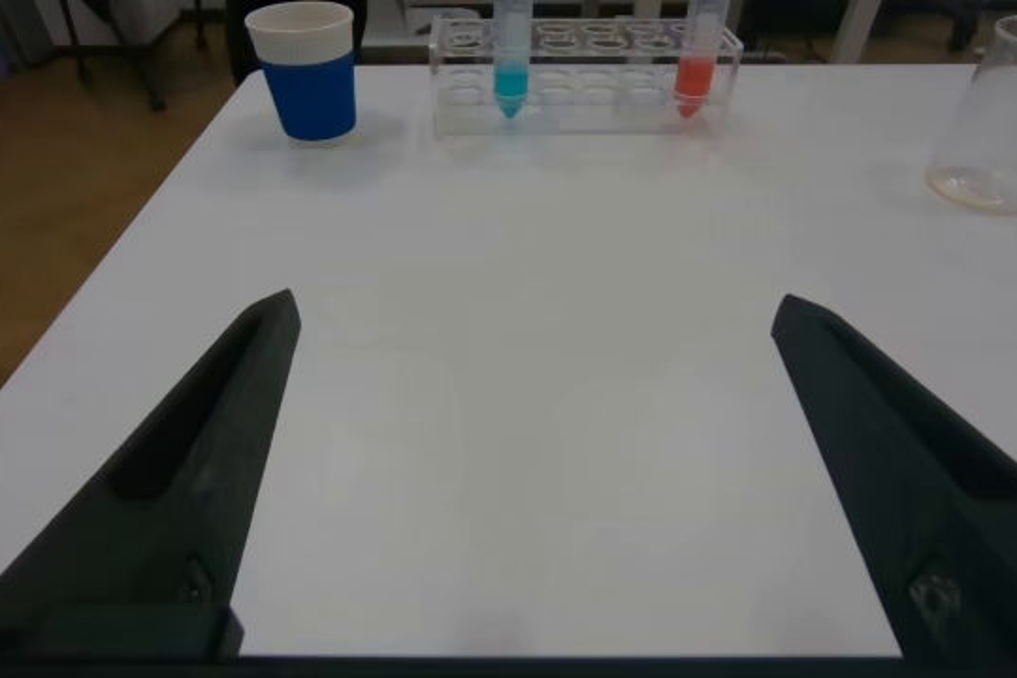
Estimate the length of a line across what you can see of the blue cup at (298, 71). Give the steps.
Real size ≈ 6.5 cm
Endpoints: (263, 72), (352, 70)
Size in pixels = √((352 − 263)² + (72 − 70)²) = 89 px
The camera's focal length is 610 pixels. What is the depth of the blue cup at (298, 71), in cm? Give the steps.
Depth = focal length × real size ÷ size in pixels = 610 × 6.5 ÷ 89 = 44.6 cm
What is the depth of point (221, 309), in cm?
34.7
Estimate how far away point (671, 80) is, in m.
0.573
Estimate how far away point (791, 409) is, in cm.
29.3
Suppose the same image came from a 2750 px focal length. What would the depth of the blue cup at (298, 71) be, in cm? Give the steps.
Depth = focal length × real size ÷ size in pixels = 2750 × 6.5 ÷ 89 = 200.8 cm
